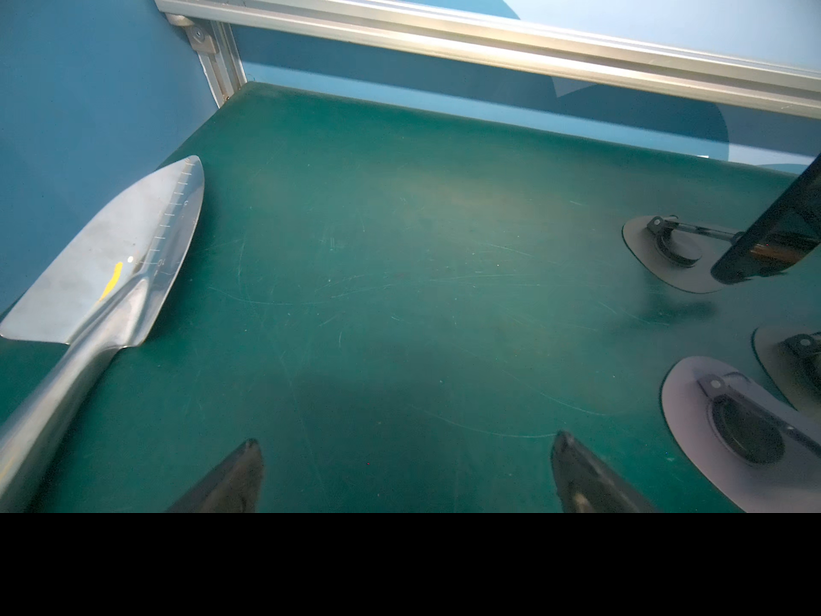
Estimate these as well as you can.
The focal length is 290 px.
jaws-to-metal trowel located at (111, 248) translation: left by 17.5 cm / up by 2.9 cm / forward by 10.6 cm
